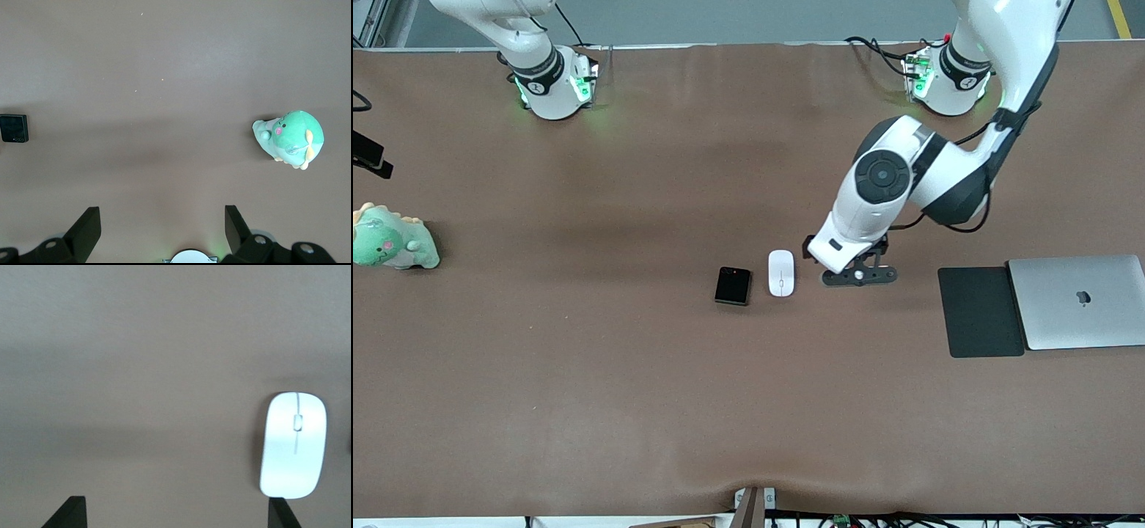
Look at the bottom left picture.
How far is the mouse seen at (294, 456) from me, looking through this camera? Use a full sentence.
From where the picture was taken, the mouse seen at (294, 456) is about 29.6 cm away.
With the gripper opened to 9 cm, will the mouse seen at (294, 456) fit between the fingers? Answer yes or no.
yes
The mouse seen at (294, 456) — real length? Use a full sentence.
A ruler laid along the mouse seen at (294, 456) would read about 11.1 cm.
